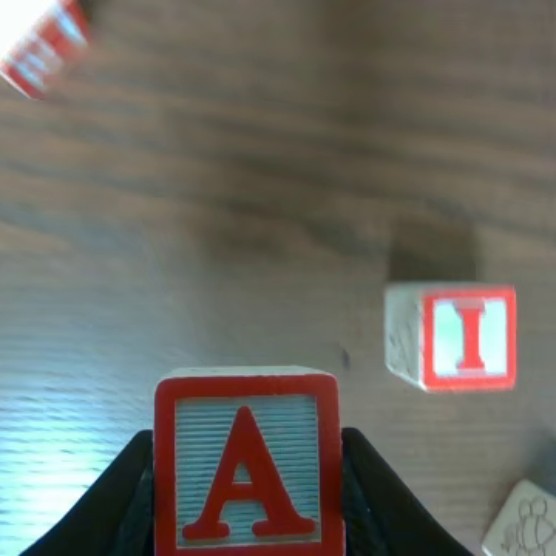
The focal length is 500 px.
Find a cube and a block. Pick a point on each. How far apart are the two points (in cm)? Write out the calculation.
Cube: at (27, 36), depth ≈ 13.7 cm
Block: at (246, 417), depth ≈ 7.8 cm
Offset across the image ≈ 10.7 cm
Depth offset = 13.7 − 7.8 = 5.9 cm
Straight-line distance = √(offset across the image² + depth offset²) = √(10.7² + 5.9²) = 12.2 cm
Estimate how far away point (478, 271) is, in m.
0.18
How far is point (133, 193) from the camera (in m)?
0.17
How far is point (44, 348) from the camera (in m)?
0.17
